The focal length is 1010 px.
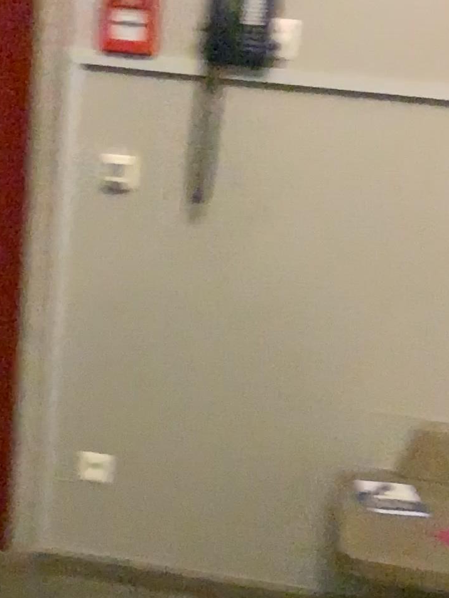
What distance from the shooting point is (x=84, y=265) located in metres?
2.61

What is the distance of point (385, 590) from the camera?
2.17 metres

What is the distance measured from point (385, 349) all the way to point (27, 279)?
37.3 inches

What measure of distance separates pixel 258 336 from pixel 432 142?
2.08 ft

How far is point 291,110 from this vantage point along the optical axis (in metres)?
2.49

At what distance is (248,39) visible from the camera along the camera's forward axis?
7.93ft

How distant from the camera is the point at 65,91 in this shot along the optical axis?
2518mm

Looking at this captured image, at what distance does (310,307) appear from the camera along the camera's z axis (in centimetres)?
259

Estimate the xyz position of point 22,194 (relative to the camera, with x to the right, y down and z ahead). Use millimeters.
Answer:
(-516, -266, 2587)

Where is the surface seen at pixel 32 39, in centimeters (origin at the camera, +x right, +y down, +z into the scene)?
(-47, -63, 251)

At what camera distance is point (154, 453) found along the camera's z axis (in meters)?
2.71

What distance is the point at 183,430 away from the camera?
2.69m

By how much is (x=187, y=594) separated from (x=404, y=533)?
77 centimetres

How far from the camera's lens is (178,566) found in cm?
278

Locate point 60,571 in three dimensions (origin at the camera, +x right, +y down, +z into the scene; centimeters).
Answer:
(-46, 77, 278)
